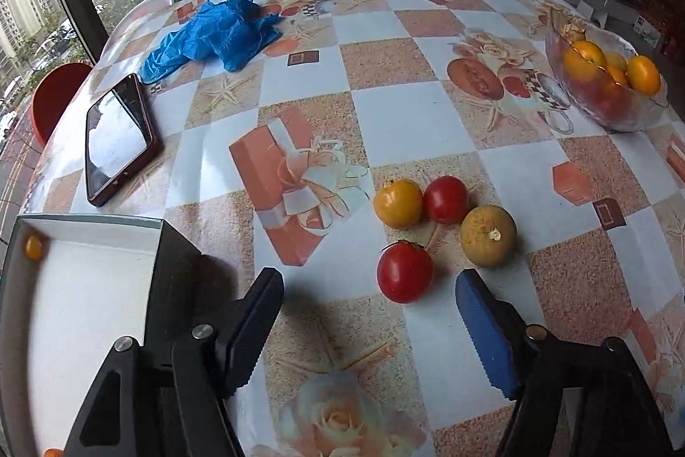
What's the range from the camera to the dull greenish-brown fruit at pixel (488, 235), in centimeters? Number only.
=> 11.0
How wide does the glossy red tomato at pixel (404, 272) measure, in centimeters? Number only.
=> 2.3
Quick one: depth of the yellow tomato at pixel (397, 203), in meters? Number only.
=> 0.125
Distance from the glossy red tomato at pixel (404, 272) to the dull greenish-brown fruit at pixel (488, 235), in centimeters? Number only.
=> 3.7
